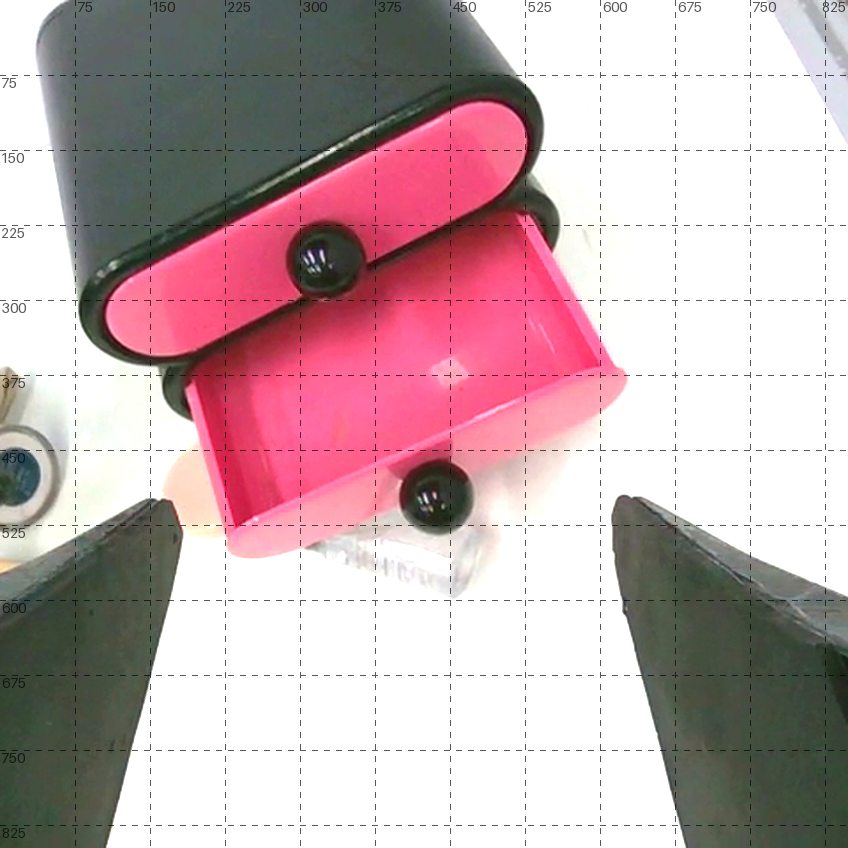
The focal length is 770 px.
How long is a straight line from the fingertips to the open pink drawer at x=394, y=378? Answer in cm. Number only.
20.8
